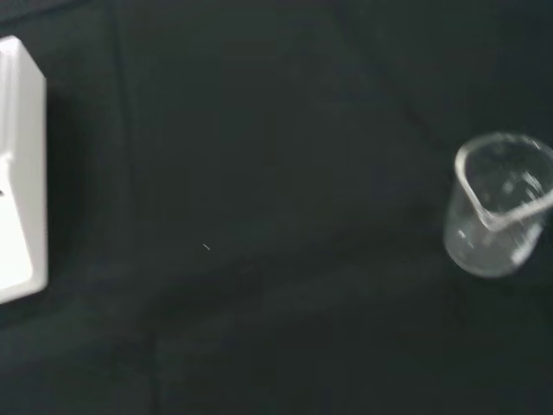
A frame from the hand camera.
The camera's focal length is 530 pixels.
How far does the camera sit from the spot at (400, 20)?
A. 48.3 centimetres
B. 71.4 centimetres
A.

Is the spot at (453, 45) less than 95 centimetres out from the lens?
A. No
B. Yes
B.

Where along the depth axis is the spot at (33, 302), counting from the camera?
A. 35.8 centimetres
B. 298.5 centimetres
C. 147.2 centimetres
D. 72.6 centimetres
A.

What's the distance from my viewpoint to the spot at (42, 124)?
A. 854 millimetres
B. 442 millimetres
B.

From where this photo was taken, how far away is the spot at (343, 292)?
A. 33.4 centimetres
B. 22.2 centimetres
A.

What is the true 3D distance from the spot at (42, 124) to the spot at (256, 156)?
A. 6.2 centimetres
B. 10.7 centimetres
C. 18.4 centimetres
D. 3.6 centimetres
C.

